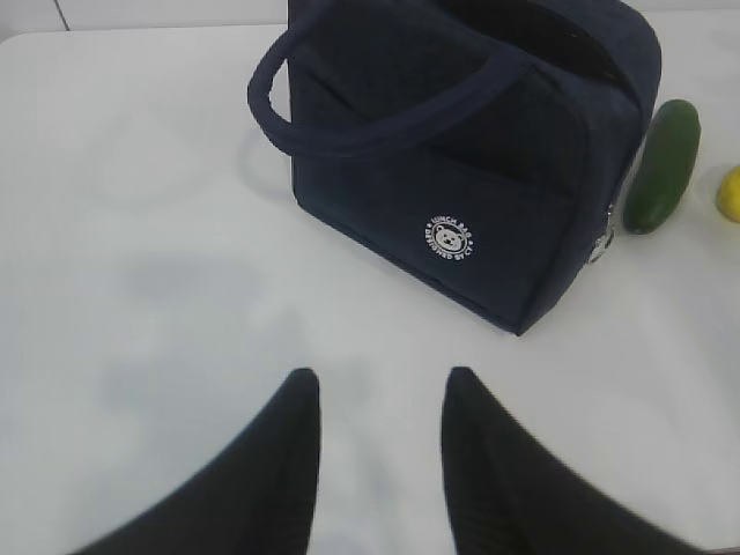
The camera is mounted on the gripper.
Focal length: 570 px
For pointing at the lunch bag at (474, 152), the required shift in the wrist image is up.
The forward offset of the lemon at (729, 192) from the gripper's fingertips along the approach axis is 33.4 cm.
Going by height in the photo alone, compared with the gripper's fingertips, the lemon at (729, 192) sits higher.
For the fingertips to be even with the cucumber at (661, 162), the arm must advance 33.5 cm.
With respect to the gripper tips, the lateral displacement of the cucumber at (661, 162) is 21.8 cm to the right.
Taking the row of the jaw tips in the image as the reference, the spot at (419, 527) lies below it.
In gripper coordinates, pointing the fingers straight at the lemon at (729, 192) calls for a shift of 27.3 cm to the right and 3.9 cm down.
